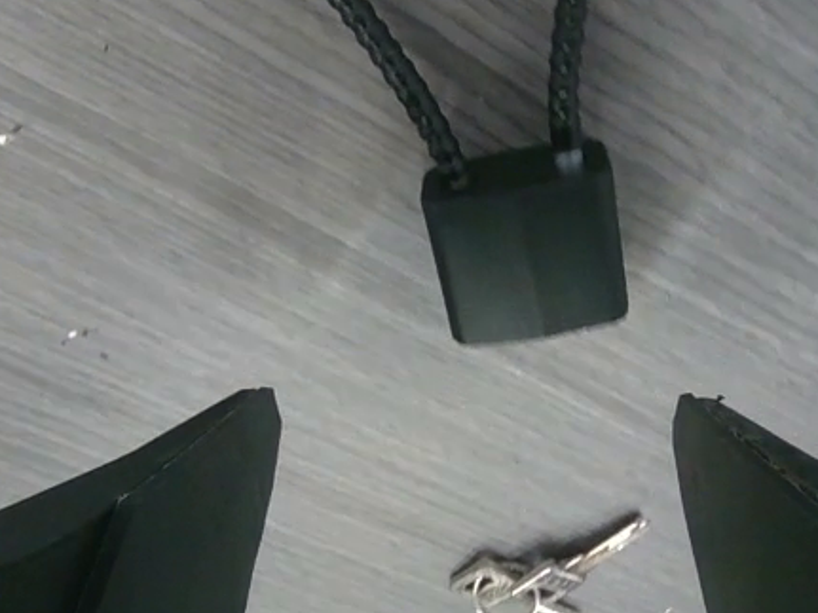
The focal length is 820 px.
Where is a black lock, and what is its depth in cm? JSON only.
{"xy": [524, 228], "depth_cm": 14.1}
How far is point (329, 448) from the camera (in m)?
0.199
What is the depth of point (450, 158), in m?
0.142
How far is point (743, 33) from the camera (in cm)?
14.0
